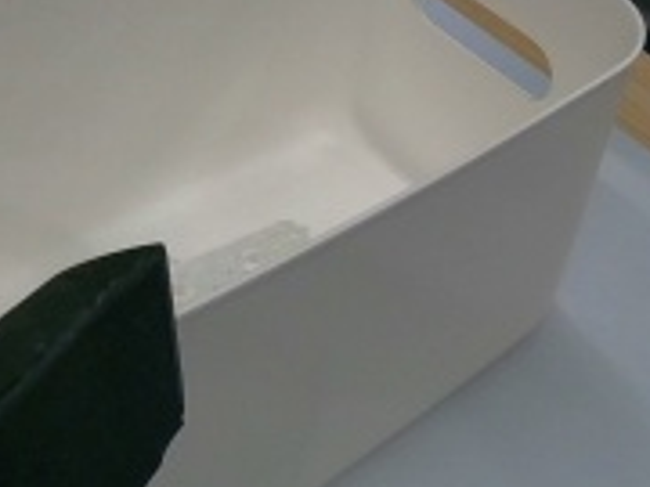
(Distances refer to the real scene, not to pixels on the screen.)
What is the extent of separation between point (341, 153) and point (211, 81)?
77 millimetres

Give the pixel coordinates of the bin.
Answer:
[290, 211]

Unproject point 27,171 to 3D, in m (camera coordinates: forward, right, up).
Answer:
(0.340, -0.118, 0.029)

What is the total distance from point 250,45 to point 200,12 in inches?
1.21

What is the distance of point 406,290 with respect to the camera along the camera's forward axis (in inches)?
8.74

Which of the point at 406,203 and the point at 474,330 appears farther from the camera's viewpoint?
the point at 474,330

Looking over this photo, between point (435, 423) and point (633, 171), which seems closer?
point (435, 423)

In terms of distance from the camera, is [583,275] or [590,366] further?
[583,275]

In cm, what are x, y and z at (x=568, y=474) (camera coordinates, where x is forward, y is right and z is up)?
(28.9, 9.3, -8.9)

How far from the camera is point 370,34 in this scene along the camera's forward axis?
37.0cm

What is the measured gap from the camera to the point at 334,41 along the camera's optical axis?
14.87 inches

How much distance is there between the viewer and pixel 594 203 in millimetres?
381

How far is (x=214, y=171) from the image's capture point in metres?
0.39

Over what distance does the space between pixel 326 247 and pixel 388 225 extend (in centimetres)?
1.8

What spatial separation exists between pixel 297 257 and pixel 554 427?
0.567 ft

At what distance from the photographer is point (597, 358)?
32.1cm

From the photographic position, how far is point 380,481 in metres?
0.29

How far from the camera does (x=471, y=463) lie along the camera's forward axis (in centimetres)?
29.6
